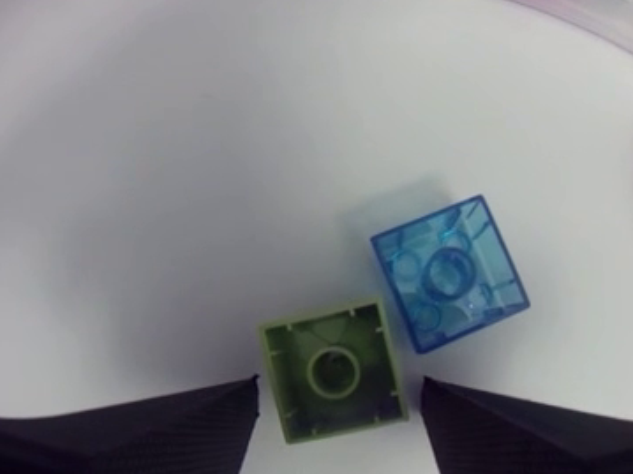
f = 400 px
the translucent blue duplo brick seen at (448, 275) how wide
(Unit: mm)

32

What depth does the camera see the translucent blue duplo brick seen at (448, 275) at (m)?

0.098

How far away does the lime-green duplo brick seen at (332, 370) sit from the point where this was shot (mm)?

101

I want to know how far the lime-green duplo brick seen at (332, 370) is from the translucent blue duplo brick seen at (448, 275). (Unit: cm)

3.8

